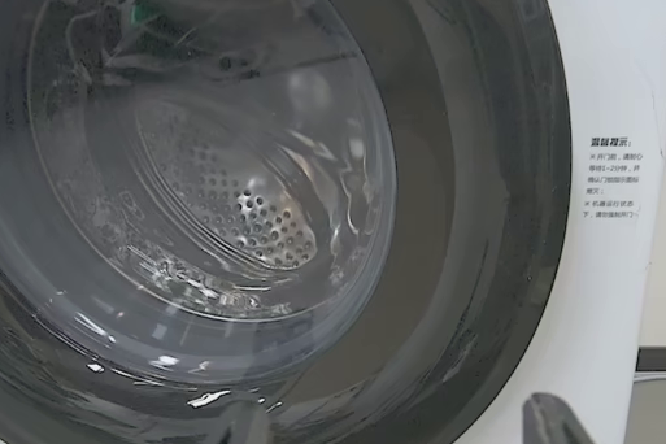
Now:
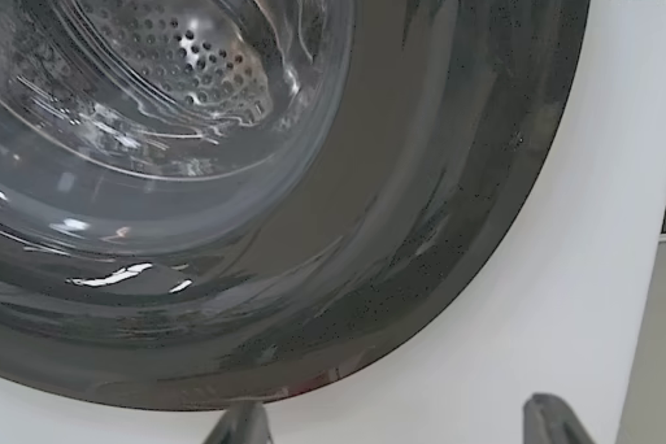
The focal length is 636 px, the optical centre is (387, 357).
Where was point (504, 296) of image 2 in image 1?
[505, 431]
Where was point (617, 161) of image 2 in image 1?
[595, 330]
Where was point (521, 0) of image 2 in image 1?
[516, 221]
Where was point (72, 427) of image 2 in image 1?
out of view
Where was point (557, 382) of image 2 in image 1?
out of view
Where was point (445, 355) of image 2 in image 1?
out of view
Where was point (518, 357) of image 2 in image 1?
out of view
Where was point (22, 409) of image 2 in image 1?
out of view
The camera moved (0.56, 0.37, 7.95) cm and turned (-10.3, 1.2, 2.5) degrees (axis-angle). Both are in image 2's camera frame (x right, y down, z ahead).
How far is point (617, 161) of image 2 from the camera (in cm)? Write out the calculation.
In image 1: (595, 330)
Lens distortion: small
Without the rotation = (595, 330) rotated by (10.3, -1.2, -2.5) degrees = (581, 205)
Disparity in y = 205 − 161 = 44 px
Pixels from centre = 205 − 357 = -152 px
Depth = (focal length × move down − pixels from centre × move ahead) ÷ disparity = (636 × 0.37 − (-152) × 7.95) ÷ 44 = (235.32 − (-1208.4)) ÷ 44 = 1443.72 ÷ 44 = 32.8 cm
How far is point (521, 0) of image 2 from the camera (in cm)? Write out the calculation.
In image 1: (516, 221)
Lens distortion: small
Without the rotation = (516, 221) rotated by (10.3, -1.2, -2.5) degrees = (500, 90)
Disparity in y = 90 − 0 = 90 px
Pixels from centre = 90 − 357 = -267 px
Depth = (focal length × move down − pixels from centre × move ahead) ÷ disparity = (636 × 0.37 − (-267) × 7.95) ÷ 90 = (235.32 − (-2122.65)) ÷ 90 = 2357.97 ÷ 90 = 26.2 cm
